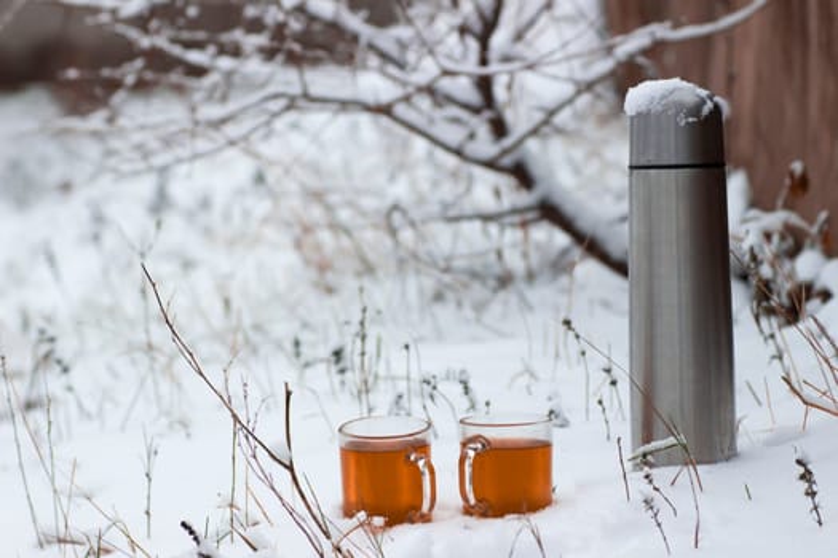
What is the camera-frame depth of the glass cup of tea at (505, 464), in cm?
150.2
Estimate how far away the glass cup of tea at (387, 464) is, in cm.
150.3
